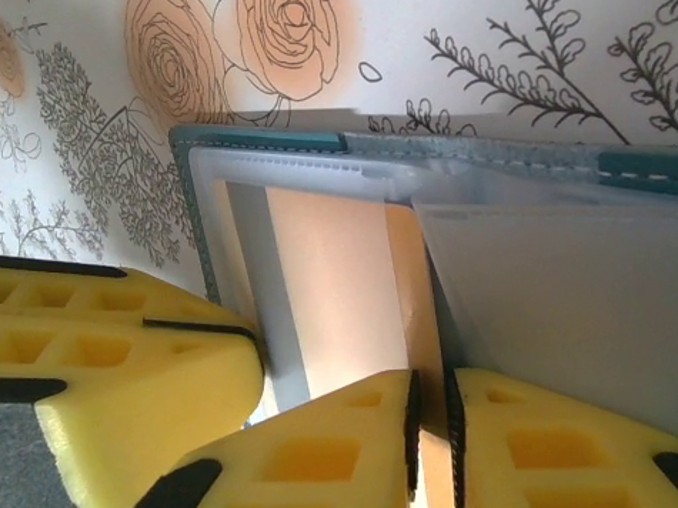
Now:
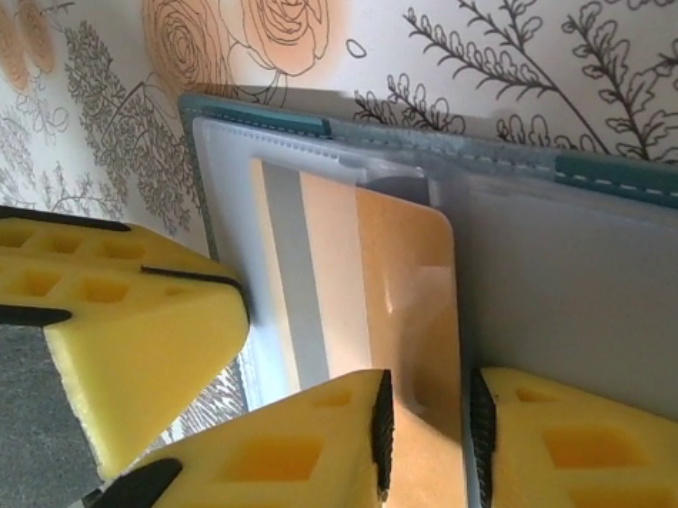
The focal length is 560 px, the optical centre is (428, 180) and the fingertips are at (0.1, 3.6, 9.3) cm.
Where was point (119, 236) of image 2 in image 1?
[114, 283]
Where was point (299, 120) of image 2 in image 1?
[310, 138]
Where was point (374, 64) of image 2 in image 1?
[391, 89]
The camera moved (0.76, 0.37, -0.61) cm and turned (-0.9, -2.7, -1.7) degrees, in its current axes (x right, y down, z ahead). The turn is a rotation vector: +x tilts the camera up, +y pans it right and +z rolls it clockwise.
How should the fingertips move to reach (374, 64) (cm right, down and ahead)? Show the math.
Match in image 1: (391, 89)
Lens distortion: small
Without the rotation = (391, 89) rotated by (0.9, 2.7, 1.7) degrees = (420, 79)
Shift in x = 420 - 374 = 46 px
Pixels from centre = 420 - 428 = -8 px
Depth = (focal length · move right - pixels from centre · move ahead) / shift = (560 · 0.76 - (-8) · (-0.61)) / 46 = (425.6 - 4.88) / 46 = 420.72 / 46 = 9.1 cm
Right of the camera = (x - centre x) · depth / focal length = (374 - 428) · 9.1 / 560 = -0.9 cm
Down from the camera = (y - centre y) · depth / focal length = (64 - 180) · 9.1 / 560 = -1.9 cm
From the fingertips = (right, down, depth) - fingertips = (-0.9, -1.9, 9.1) - (0.1, 3.6, 9.3) = (-1.0, -5.5, -0.2) cm
Between the fingers? no
